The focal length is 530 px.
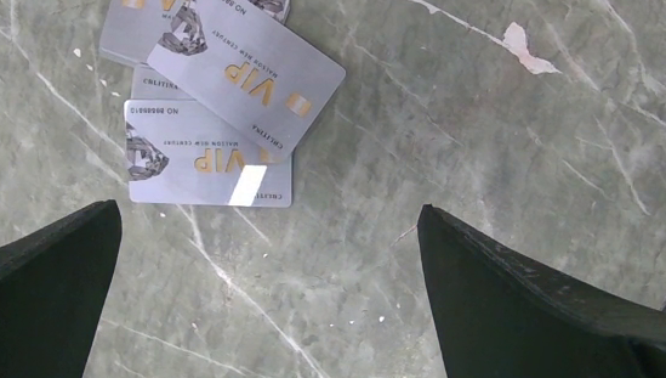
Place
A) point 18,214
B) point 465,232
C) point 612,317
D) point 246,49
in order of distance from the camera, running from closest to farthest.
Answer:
point 612,317, point 465,232, point 246,49, point 18,214

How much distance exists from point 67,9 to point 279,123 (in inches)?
4.96

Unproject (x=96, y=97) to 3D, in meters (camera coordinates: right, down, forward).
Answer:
(-0.124, -0.047, 0.261)

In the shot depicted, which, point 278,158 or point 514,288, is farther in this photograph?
point 278,158

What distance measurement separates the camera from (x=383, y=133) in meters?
0.26

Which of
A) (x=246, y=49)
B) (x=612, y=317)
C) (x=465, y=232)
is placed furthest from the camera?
(x=246, y=49)

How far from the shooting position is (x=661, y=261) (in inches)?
10.75

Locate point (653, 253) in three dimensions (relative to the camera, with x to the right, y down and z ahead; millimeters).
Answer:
(157, 31, 272)

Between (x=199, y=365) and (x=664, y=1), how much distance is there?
0.964ft

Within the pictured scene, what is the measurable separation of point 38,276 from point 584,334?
0.307 feet

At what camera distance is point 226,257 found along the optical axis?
10.79 inches

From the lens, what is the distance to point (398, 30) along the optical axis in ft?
0.84

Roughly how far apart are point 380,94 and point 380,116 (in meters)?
0.01

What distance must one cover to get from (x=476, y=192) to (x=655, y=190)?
86mm

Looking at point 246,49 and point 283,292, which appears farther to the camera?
point 283,292

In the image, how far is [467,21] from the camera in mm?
254

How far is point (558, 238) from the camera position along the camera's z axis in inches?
10.69

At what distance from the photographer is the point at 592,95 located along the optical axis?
0.853 feet

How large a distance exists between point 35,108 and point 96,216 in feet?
0.57

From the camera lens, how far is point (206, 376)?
285 millimetres

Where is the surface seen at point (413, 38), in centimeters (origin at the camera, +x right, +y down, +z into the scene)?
(3.9, -7.4, 25.6)

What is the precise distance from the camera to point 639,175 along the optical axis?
266mm

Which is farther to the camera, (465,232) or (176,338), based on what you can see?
(176,338)
